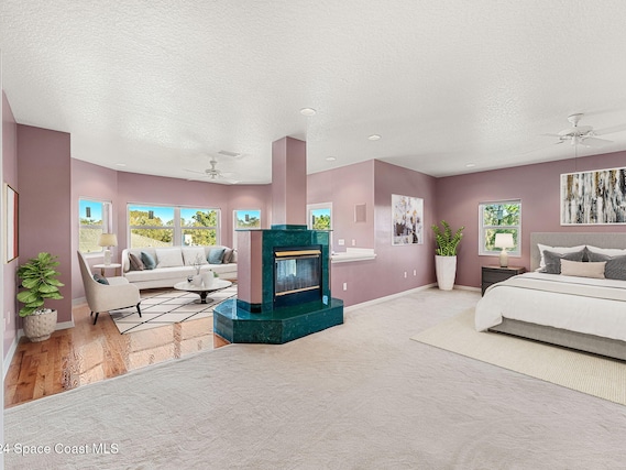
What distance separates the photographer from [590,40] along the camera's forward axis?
208cm

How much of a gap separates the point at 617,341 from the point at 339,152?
4088mm

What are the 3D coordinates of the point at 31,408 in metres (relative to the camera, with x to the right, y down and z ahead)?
(-2.07, 1.28, 2.35)

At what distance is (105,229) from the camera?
660 cm

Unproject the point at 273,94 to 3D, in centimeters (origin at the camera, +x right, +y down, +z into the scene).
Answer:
(-37, -135, 300)

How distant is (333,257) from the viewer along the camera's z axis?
4.96 metres

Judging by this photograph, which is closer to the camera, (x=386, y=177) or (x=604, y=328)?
(x=604, y=328)

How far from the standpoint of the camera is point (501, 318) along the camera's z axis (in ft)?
12.4

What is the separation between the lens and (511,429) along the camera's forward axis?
2.02m

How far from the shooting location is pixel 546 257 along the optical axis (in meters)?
5.21

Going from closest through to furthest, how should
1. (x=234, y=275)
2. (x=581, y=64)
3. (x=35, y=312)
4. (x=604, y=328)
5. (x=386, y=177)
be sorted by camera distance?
(x=581, y=64)
(x=604, y=328)
(x=35, y=312)
(x=386, y=177)
(x=234, y=275)

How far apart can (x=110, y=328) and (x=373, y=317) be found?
3614mm

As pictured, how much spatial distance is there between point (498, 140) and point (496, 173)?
2228 mm

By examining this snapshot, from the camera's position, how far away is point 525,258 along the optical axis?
5.98 m

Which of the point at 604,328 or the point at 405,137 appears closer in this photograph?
the point at 604,328

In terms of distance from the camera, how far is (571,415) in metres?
2.17

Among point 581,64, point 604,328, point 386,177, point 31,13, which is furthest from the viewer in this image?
point 386,177

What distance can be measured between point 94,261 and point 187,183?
2.68 meters

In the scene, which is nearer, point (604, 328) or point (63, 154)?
point (604, 328)

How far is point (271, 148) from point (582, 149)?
16.4 feet

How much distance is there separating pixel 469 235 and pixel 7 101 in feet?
24.6

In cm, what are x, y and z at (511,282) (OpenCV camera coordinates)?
(272, 65, 419)

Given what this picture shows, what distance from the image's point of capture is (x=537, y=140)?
437cm
